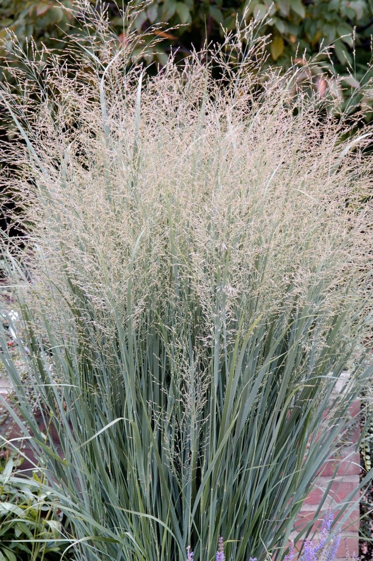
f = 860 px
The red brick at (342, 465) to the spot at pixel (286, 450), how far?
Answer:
approximately 0.73 meters
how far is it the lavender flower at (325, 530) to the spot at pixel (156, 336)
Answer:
approximately 0.51 meters
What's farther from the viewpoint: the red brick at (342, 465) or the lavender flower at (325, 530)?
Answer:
the red brick
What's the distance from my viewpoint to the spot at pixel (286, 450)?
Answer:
approximately 1.69 meters
